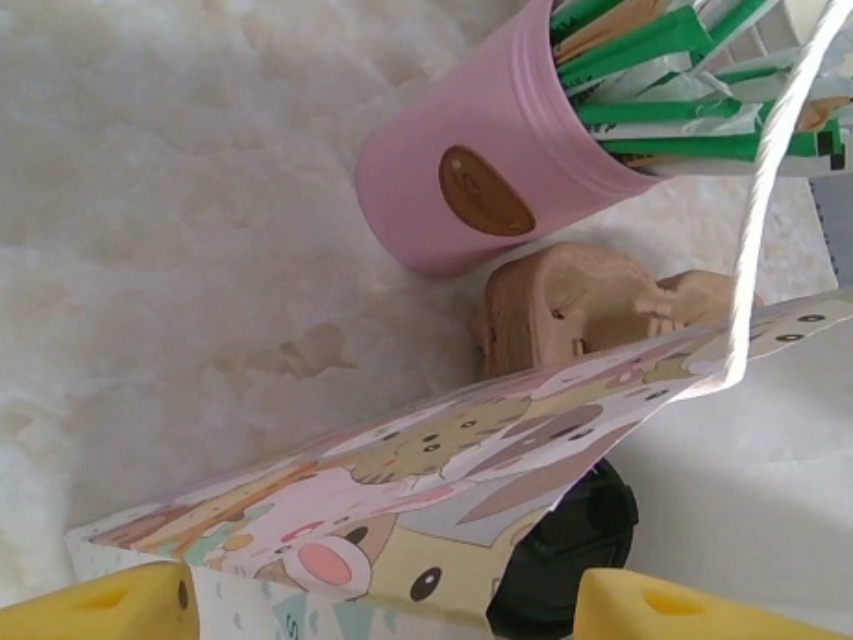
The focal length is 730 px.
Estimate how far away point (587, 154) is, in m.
0.30
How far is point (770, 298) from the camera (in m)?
0.64
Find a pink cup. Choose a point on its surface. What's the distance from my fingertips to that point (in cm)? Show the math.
Where the fingertips would meet: pixel (388, 601), depth ≈ 9.4 cm
Pink cup: pixel (491, 163), depth ≈ 33.8 cm
Forward = object depth - fingertip depth = 33.8 - 9.4 = 24.4 cm
Right of the fingertips ≈ 5.0 cm
Down from the fingertips ≈ -11.4 cm
Straight-line distance = √(forward² + right² + down²) = √(24.4² + 5.0² + (-11.4)²) = 27.4 cm
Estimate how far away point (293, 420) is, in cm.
37.2
